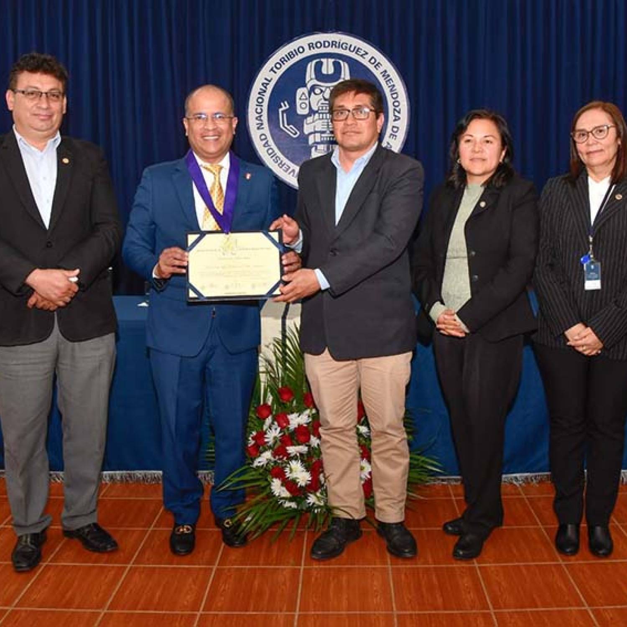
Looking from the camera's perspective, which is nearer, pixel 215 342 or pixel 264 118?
pixel 215 342

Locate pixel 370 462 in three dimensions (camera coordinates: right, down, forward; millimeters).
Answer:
(227, 591, 3162)

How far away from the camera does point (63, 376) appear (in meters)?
2.81

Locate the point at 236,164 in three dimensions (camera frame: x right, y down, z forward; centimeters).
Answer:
(-27, -52, 282)

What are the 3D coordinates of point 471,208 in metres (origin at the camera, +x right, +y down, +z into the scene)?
(0.55, -0.36, 2.78)

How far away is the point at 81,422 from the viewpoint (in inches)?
113

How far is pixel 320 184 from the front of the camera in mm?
2771

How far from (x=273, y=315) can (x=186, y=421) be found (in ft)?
2.68

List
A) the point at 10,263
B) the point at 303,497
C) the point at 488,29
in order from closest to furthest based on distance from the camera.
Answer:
the point at 10,263
the point at 303,497
the point at 488,29

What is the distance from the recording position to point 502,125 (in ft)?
8.87

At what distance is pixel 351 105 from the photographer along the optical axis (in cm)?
263

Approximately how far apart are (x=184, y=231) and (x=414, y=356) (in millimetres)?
1213

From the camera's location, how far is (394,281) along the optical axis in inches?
108

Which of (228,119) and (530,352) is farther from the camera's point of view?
(530,352)

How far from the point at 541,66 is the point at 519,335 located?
2331mm

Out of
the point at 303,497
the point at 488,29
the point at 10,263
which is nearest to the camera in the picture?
the point at 10,263

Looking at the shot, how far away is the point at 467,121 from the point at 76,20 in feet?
9.05

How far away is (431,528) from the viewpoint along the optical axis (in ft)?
10.3

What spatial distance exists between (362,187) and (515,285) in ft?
2.00

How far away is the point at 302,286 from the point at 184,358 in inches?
20.3

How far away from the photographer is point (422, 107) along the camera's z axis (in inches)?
179

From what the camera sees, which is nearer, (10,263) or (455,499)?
(10,263)

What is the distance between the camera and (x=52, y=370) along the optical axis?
2783 mm
